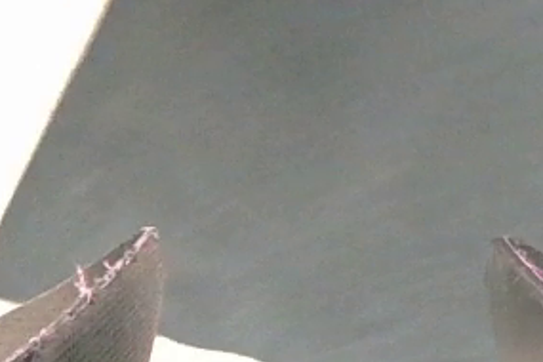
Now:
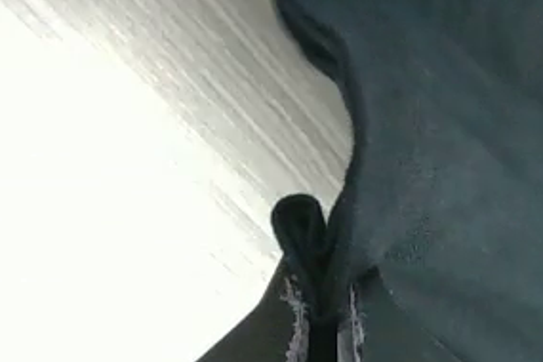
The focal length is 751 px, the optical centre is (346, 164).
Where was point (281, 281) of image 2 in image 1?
on the gripper
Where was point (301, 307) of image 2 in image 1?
on the gripper
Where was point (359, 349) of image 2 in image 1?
on the gripper
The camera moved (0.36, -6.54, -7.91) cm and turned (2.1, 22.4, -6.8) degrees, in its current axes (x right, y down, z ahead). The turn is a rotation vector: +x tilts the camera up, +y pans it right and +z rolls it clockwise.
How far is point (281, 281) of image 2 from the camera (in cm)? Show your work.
In image 1: it moves with the camera, so can't triangulate
Depth ≈ 12.0 cm
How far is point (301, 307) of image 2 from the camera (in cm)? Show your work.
In image 1: it moves with the camera, so can't triangulate
Depth ≈ 10.7 cm
